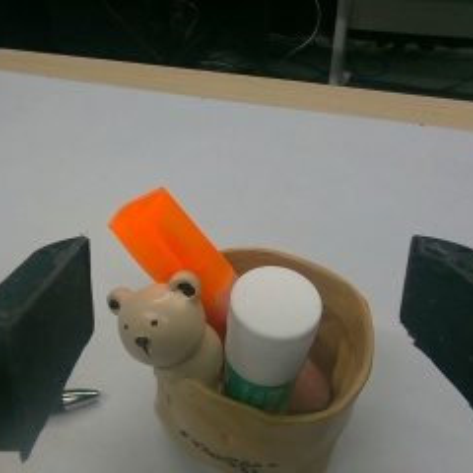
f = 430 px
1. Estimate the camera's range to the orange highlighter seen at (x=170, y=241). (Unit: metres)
0.135 metres
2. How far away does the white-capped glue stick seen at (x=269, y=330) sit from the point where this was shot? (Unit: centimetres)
11.2 centimetres
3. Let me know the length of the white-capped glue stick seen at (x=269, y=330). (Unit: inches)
1.7 inches
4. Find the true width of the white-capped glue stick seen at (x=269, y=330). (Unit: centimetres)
2.4 centimetres
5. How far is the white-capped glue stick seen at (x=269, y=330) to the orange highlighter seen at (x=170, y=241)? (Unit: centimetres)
4.3 centimetres
